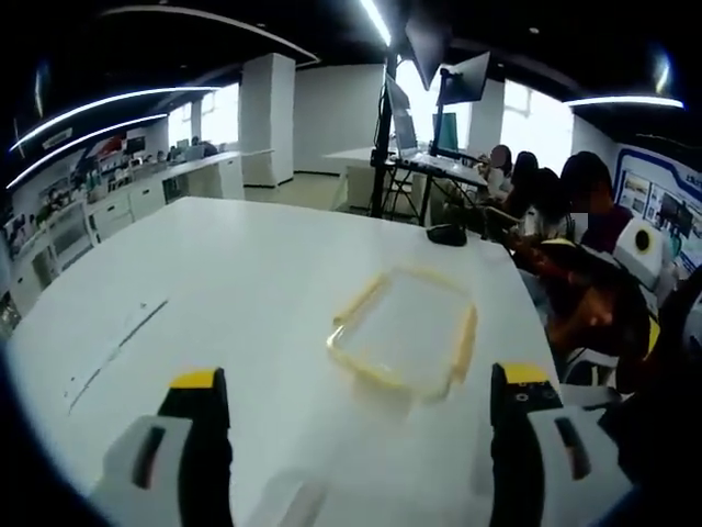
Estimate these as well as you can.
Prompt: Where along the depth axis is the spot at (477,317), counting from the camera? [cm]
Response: 29.3 centimetres

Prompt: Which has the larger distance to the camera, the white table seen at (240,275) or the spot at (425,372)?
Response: the white table seen at (240,275)

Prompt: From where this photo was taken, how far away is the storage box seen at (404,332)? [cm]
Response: 27.1 centimetres

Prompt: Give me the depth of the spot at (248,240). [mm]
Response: 459 millimetres

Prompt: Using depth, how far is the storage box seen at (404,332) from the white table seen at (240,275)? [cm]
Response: 27.2 centimetres

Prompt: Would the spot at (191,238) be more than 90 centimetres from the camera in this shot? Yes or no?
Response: no

